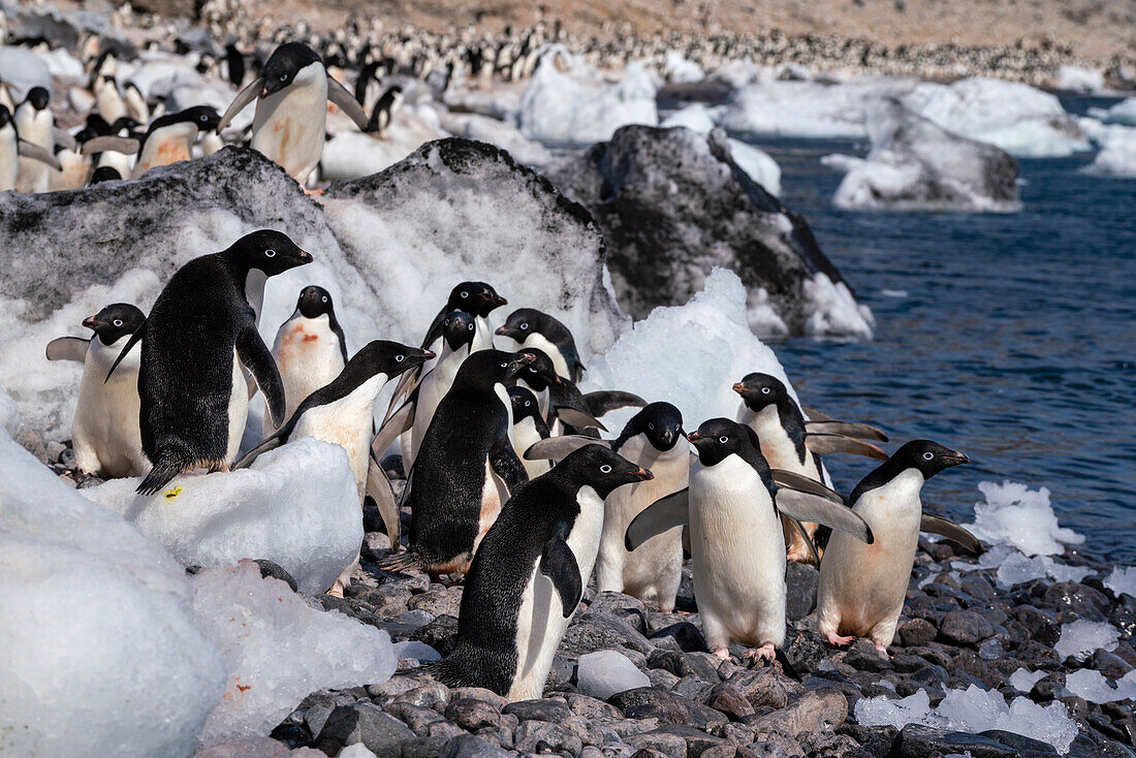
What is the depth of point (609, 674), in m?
7.137
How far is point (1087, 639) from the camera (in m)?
10.844
